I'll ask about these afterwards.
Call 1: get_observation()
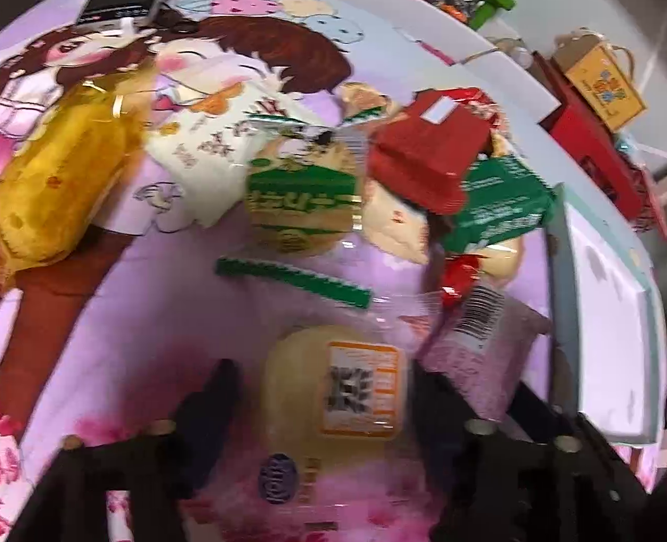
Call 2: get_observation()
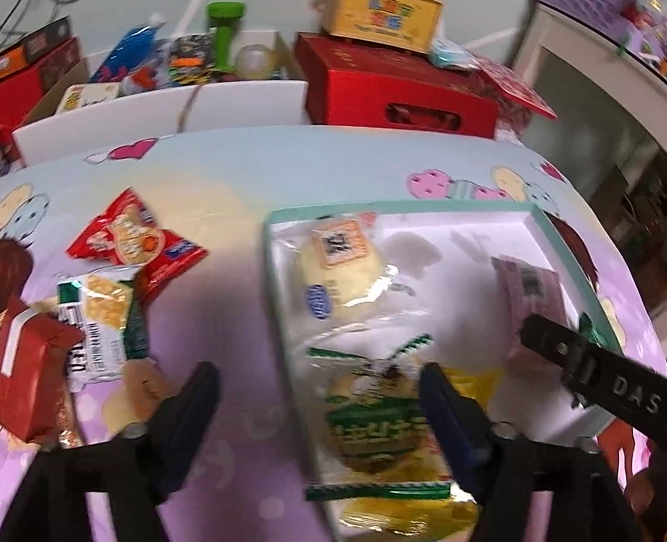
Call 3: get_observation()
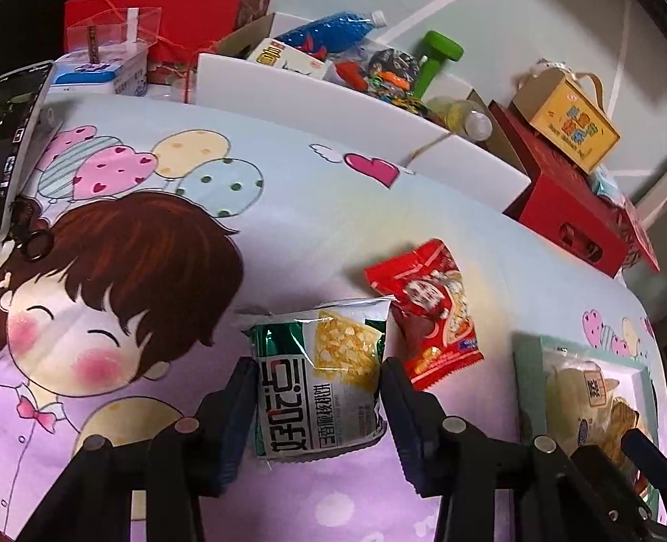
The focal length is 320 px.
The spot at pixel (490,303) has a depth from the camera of 9.4in.
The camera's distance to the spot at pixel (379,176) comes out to 10.7in.
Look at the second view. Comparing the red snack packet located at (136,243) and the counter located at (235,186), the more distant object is the counter.
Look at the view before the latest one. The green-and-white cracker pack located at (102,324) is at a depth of 5.7in.
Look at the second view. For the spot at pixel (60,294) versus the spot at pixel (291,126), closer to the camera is the spot at pixel (60,294).
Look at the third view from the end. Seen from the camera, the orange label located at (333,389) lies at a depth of 3.6in.
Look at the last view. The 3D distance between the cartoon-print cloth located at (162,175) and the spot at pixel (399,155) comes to 9.5in.
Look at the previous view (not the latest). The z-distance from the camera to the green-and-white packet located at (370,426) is 5.3in.
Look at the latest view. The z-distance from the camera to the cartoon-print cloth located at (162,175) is 7.7in.
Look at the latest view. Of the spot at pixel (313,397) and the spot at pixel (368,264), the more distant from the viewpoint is the spot at pixel (368,264).
